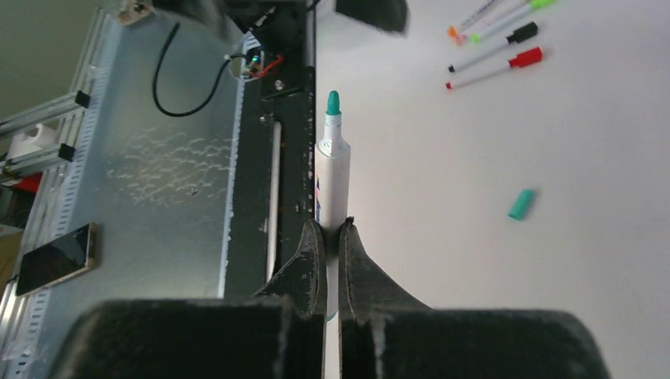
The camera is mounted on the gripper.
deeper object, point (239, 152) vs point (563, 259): point (239, 152)
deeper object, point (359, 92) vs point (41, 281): point (41, 281)
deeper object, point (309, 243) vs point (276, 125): point (276, 125)
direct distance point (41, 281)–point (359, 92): 583 millimeters
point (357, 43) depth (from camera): 508 millimeters
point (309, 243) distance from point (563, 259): 298 millimeters
